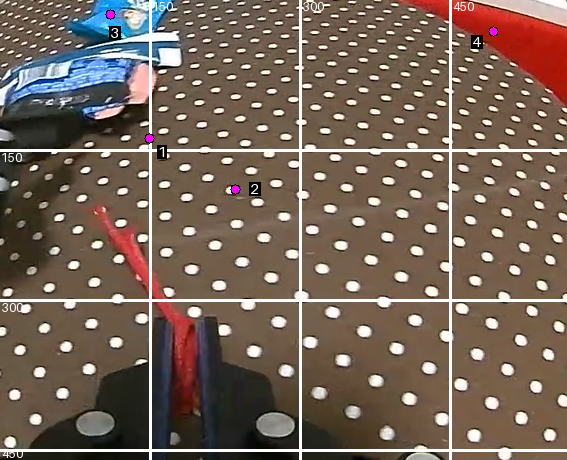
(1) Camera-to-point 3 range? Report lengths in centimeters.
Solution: 24.8
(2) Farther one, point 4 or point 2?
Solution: point 4
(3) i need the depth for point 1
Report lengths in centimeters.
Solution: 20.0
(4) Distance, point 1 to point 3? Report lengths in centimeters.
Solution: 10.9
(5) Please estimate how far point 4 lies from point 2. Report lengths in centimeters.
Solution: 110.8
